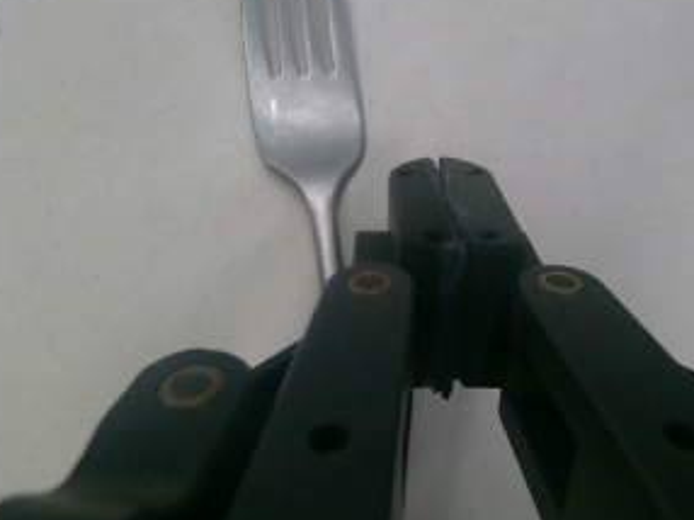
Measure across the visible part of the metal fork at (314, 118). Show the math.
Real span ≈ 2.4 cm
Endpoints: (256, 126), (359, 113)
Span in pixels = √((359 − 256)² + (126 − 113)²) = 104 px
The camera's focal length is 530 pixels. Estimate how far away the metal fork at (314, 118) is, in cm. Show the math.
Distance = focal length × real span / span in pixels = 530 × 2.4 / 104 = 12.2 cm
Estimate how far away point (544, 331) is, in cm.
7.1
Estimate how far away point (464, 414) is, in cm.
12.1
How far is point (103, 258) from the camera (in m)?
0.111
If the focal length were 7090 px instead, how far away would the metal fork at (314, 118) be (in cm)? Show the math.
Distance = focal length × real span / span in pixels = 7090 × 2.4 / 104 = 163.6 cm
